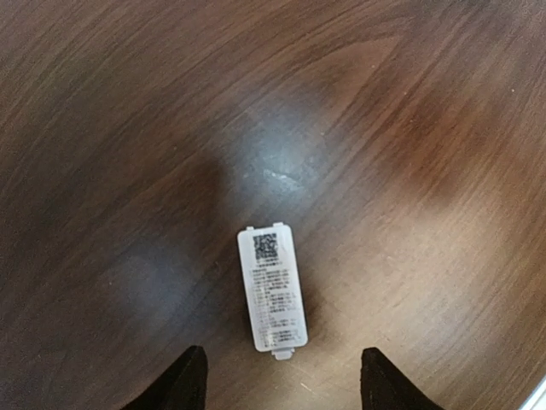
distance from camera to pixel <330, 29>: 13.3 centimetres
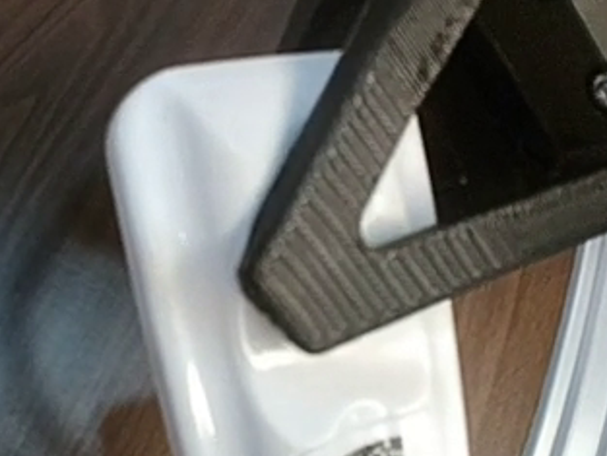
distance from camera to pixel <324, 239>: 8.0 centimetres
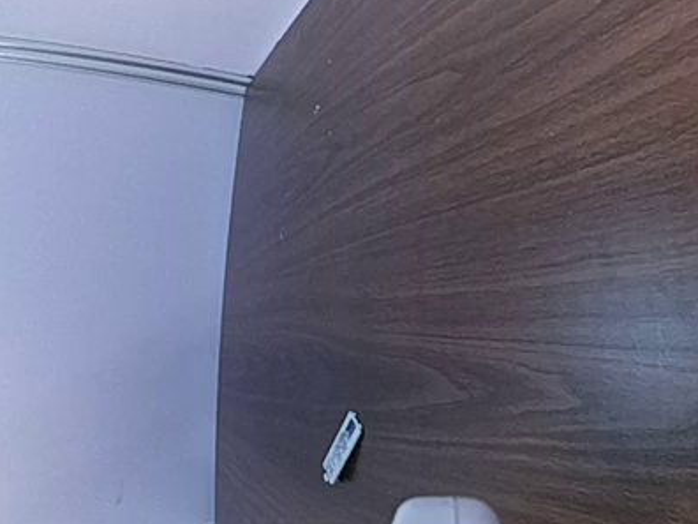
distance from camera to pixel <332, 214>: 50.4 centimetres
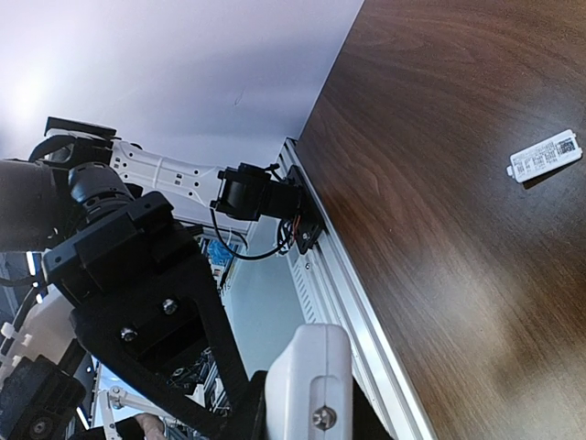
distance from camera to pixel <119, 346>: 9.7 centimetres
